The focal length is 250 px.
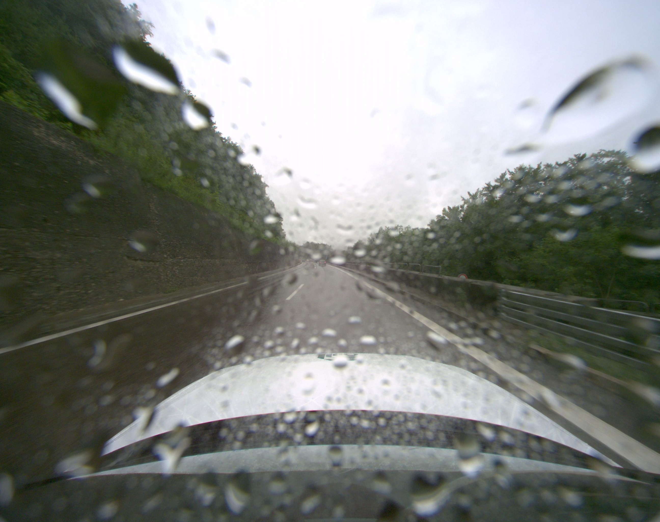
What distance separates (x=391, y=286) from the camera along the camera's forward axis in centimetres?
1250

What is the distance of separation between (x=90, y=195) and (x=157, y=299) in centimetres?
412

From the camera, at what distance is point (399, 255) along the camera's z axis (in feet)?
147

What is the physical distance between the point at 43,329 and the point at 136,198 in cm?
695

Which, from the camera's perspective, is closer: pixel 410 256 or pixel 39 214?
pixel 39 214

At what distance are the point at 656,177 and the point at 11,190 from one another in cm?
3411

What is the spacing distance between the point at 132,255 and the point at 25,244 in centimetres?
332

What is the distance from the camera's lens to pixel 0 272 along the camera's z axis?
5591 mm

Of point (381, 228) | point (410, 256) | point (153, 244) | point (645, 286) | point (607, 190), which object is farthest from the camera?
point (381, 228)

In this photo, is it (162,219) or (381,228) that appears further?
(381,228)

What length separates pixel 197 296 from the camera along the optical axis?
35.2 ft

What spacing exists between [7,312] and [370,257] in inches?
2245

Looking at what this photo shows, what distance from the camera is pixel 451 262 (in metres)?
26.0

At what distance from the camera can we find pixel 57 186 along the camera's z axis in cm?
752

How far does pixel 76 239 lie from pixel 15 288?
2.13 m

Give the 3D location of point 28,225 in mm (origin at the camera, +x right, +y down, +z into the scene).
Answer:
(-7902, -862, 6372)

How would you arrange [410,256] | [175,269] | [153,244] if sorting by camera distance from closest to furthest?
[153,244]
[175,269]
[410,256]

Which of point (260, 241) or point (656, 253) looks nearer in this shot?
point (656, 253)

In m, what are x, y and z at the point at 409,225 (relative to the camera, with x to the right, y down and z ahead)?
(17.32, -7.67, 57.22)

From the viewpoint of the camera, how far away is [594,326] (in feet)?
11.9

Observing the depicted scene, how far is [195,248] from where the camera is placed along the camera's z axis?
46.6 ft

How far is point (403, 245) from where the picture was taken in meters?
47.3

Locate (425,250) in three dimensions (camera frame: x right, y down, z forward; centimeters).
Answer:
(1259, -129, 3408)
